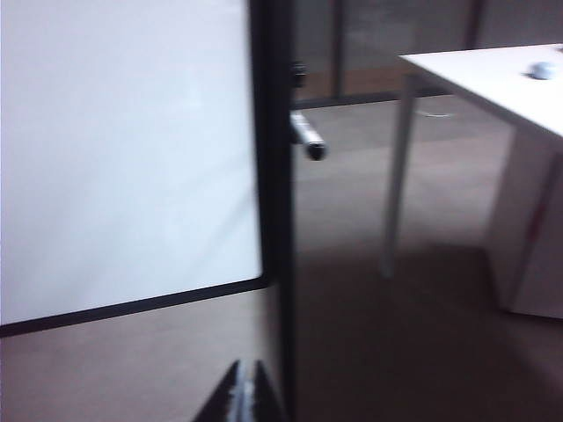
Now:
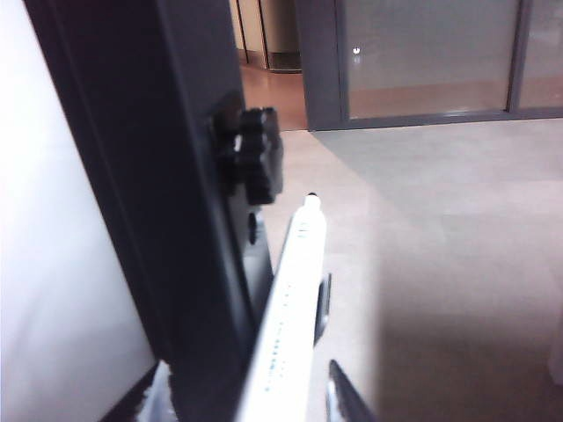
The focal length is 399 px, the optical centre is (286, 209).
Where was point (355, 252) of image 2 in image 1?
hidden
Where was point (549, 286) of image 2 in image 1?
[374, 220]
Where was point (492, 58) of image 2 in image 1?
[319, 54]
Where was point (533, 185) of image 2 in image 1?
[358, 154]
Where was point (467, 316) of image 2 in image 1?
[324, 247]
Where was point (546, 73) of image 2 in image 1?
[359, 67]
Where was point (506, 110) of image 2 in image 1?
[334, 97]
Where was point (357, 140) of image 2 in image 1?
hidden
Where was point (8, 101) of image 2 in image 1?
[229, 60]
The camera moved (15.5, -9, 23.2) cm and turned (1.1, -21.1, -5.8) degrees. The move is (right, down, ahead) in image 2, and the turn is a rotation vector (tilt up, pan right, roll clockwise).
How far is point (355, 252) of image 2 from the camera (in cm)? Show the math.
In image 1: hidden, so can't triangulate
Estimated depth ≈ 150.6 cm
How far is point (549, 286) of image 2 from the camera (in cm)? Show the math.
In image 1: (374, 220)
Lens distortion: small
With the camera's turn undone = (374, 220) rotated by (-1.1, 21.1, 5.8) degrees = (548, 249)
Parallax in y = 249 − 286 = -37 px
Pixels from centre = 249 − 209 = 40 px
Depth = (focal length × move down − pixels from centre × move ahead) ÷ parallax = (399 × (-9) − 40 × 23.2) ÷ (-37) = (-3591 − 928) ÷ (-37) = -4519 ÷ (-37) = 122.1 cm
